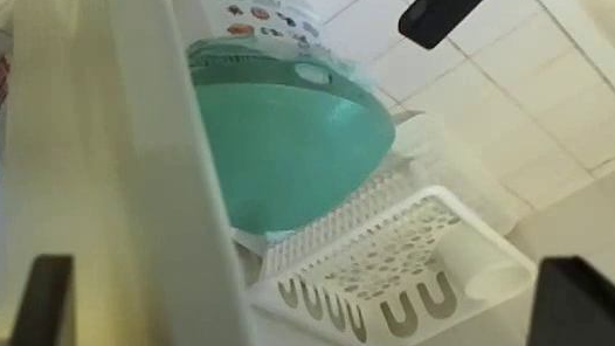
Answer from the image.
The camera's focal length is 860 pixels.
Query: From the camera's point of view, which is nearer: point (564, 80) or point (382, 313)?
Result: point (564, 80)
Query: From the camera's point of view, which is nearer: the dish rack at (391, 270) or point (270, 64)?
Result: point (270, 64)
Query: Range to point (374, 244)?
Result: 1.52 m
